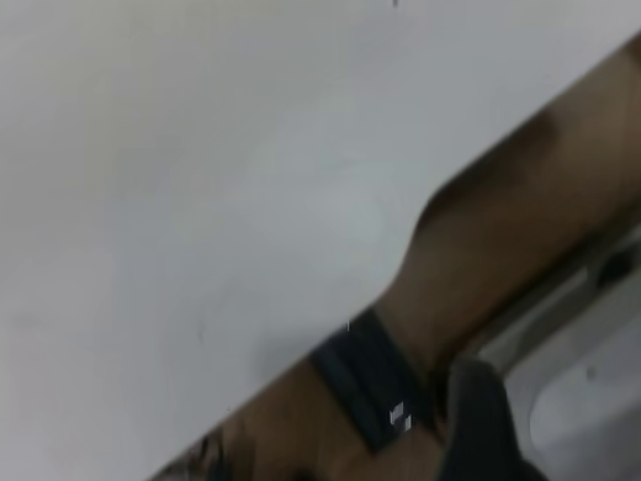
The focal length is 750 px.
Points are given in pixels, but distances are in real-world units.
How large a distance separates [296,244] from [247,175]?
44 mm

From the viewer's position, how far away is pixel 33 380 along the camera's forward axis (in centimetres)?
38.5

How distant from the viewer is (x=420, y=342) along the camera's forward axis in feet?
3.826

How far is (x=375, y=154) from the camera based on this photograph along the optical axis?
0.389 meters

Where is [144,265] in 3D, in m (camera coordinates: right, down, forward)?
(-0.088, 0.013, 0.387)

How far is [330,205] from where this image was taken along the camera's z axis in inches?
15.29

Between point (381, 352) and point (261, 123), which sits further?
point (381, 352)

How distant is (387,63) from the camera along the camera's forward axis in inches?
15.42

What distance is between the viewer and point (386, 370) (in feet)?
3.692

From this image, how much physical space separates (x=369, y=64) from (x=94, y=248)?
0.168 meters

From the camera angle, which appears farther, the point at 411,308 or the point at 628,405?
the point at 411,308

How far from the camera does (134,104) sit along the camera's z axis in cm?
39.1

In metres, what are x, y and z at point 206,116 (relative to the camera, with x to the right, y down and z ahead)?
(-0.058, -0.064, 0.391)

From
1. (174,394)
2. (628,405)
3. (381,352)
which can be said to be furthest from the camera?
(381,352)

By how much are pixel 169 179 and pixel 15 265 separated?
0.087 m

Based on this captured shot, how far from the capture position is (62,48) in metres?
0.392

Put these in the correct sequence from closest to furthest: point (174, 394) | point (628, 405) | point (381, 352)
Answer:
point (174, 394)
point (628, 405)
point (381, 352)

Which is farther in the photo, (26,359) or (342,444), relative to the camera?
(342,444)

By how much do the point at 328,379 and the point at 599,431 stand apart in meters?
0.391

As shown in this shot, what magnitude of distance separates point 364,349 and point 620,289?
1.246 feet

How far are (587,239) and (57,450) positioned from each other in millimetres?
971

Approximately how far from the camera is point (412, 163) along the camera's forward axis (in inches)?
15.32

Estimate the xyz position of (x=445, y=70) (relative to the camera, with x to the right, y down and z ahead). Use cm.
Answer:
(6.5, -8.8, 39.1)
